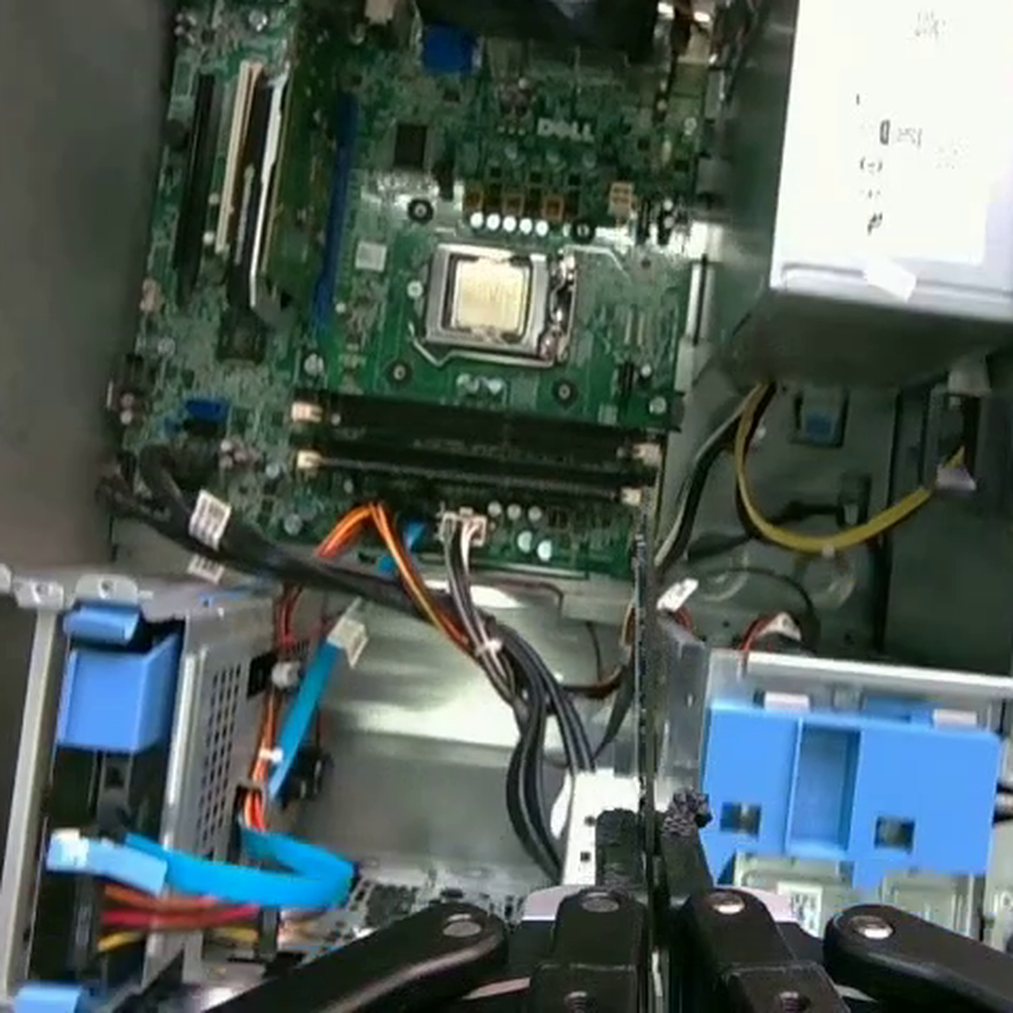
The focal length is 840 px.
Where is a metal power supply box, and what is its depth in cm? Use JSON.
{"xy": [885, 190], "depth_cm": 24.5}
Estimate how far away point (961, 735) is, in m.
0.229
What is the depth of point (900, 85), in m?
0.246
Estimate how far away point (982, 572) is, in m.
0.270
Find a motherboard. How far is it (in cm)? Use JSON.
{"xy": [421, 290], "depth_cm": 37.7}
